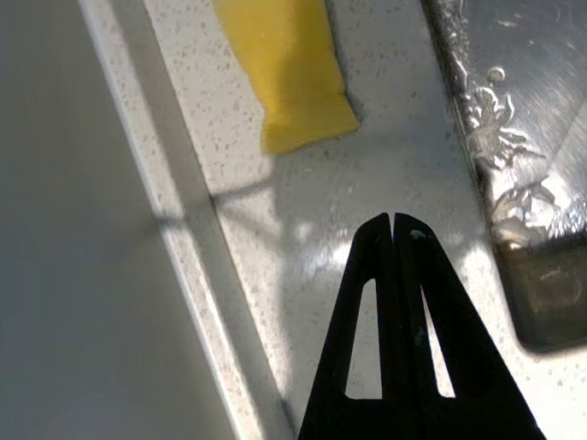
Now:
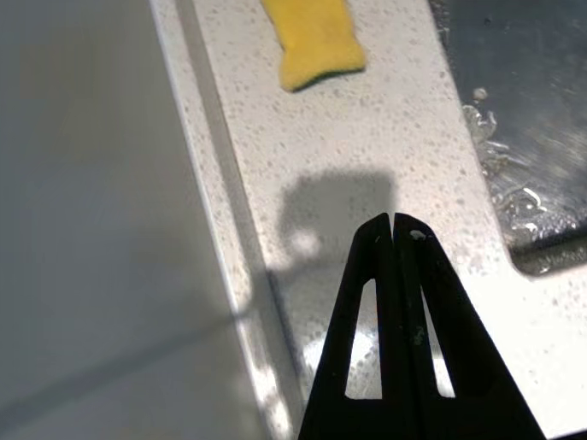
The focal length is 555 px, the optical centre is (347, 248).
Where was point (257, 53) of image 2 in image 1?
[235, 105]
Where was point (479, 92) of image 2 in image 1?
[496, 72]
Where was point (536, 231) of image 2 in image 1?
[551, 229]
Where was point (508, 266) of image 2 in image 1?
[513, 348]
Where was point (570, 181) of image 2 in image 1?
out of view
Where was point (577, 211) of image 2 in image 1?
out of view
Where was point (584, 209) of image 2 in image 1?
out of view
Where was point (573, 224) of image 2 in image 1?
out of view
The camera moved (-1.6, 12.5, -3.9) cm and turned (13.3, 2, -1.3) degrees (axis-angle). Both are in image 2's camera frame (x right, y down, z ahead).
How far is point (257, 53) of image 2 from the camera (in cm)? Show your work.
Same point in image 1: (235, 105)
Lens distortion: small
Corrected for the turn = (235, 105) rotated by (-13.3, -2, 1.3) degrees = (220, 234)
Parallax in y = 234 - 53 = 181 px
Pixels from centre = 234 - 248 = -14 px
Depth = (focal length * move down - pixels from centre * move ahead) / parallax = (555 * 12.5 - (-14) * (-3.9)) / 181 = (6937.5 - 54.6) / 181 = 6882.9 / 181 = 38.0 cm
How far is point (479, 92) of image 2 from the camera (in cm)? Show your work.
Same point in image 1: (496, 72)
Lens distortion: small
Corrected for the turn = (496, 72) rotated by (-13.3, -2, 1.3) degrees = (472, 210)
Parallax in y = 210 - 92 = 118 px
Pixels from centre = 210 - 248 = -38 px
Depth = (focal length * move down - pixels from centre * move ahead) / parallax = (555 * 12.5 - (-38) * (-3.9)) / 118 = (6937.5 - 148.2) / 118 = 6789.3 / 118 = 57.5 cm
